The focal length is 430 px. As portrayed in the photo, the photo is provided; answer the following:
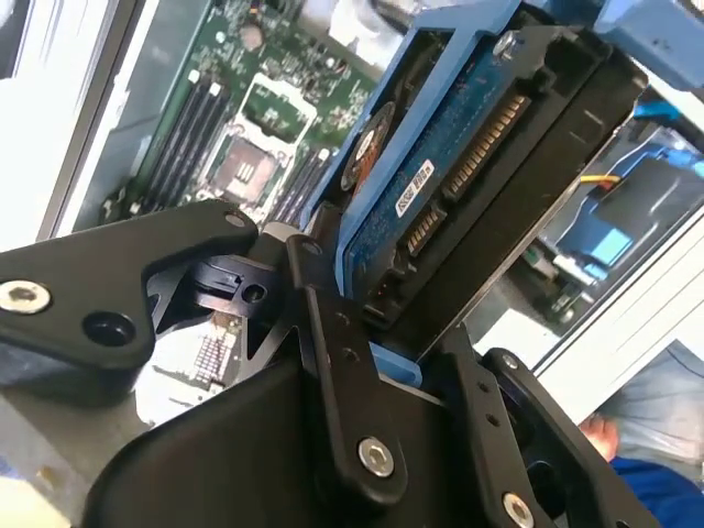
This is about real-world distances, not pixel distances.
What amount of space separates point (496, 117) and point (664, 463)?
45.78 inches

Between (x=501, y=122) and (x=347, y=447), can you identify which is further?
(x=501, y=122)

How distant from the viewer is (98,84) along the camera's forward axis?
0.27 m

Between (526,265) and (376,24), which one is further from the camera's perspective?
(526,265)

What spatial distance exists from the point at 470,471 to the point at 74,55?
509 millimetres

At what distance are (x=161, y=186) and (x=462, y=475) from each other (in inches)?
17.74

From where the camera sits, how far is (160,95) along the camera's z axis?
38.7 cm

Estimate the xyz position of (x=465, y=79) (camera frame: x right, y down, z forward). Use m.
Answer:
(0.028, -0.047, 0.108)

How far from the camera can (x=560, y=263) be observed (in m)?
0.36

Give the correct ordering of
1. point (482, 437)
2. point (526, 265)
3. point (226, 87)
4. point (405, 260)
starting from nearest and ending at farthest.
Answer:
point (482, 437), point (405, 260), point (226, 87), point (526, 265)

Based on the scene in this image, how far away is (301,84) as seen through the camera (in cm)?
41.3

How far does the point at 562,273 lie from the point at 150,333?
0.39 meters

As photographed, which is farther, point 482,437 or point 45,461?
point 482,437

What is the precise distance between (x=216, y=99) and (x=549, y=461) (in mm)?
415

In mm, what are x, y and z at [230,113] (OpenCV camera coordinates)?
(-119, -150, 421)

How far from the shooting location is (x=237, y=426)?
2.58 inches

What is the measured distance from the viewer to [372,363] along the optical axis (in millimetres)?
82

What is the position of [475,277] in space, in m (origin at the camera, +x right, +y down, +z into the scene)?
(0.027, 0.002, 0.097)

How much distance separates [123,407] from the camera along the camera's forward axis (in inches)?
2.52

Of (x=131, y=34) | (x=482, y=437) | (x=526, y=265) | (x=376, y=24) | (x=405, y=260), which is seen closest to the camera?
(x=482, y=437)

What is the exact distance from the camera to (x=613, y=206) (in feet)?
1.28

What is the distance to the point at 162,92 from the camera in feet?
1.27

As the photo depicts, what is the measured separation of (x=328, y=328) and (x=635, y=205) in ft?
1.32
